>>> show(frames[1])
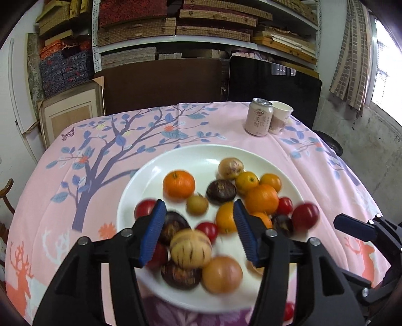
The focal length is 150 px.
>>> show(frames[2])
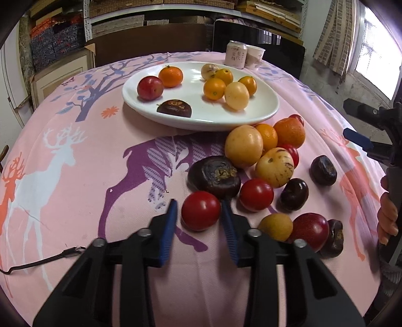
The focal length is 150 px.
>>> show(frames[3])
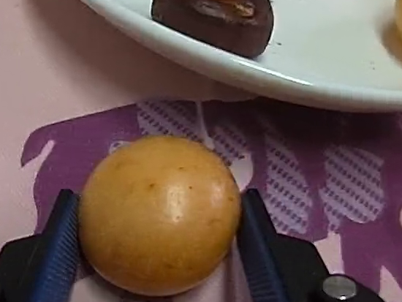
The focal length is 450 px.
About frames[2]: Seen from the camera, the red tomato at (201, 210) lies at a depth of eleven centimetres.
